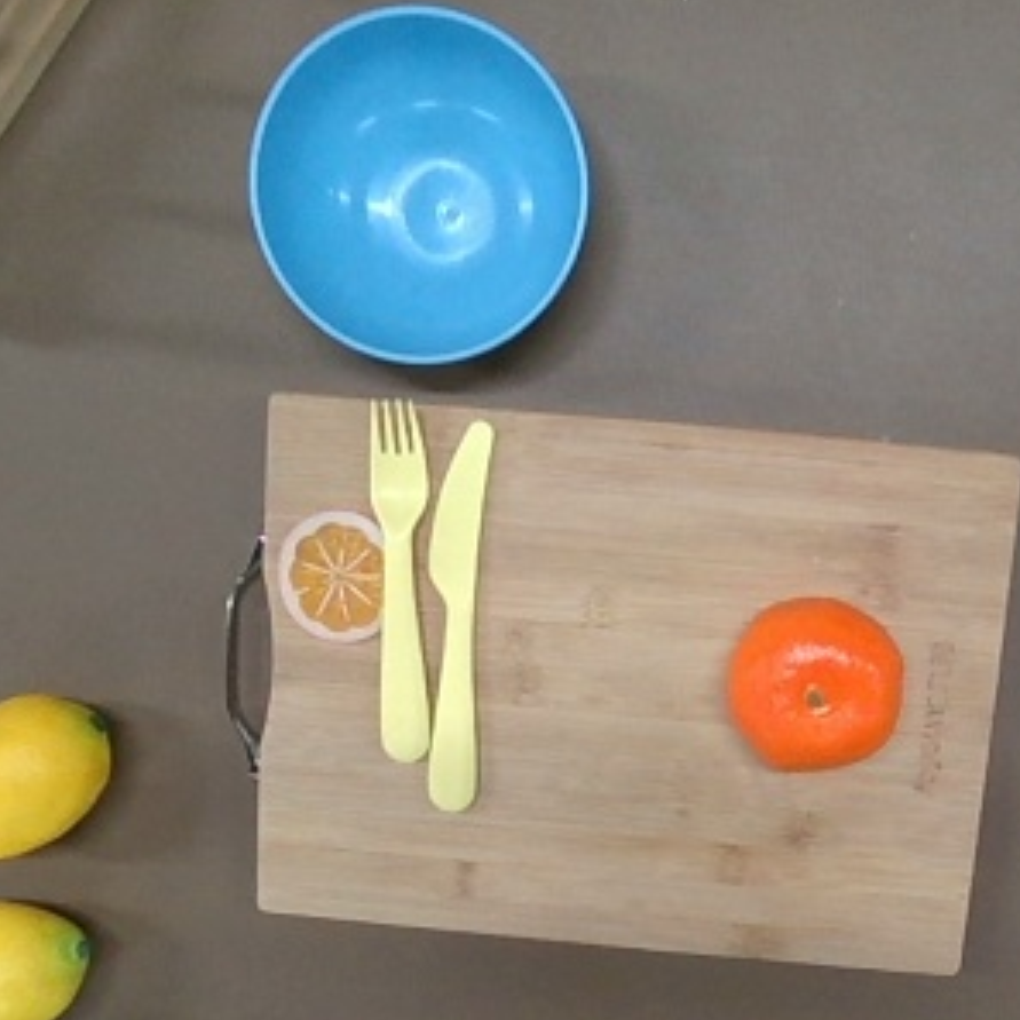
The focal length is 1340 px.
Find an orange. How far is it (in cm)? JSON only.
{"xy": [812, 685], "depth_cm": 53.2}
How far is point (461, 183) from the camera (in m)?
0.560
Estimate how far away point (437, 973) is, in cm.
63.2
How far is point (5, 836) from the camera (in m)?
0.578
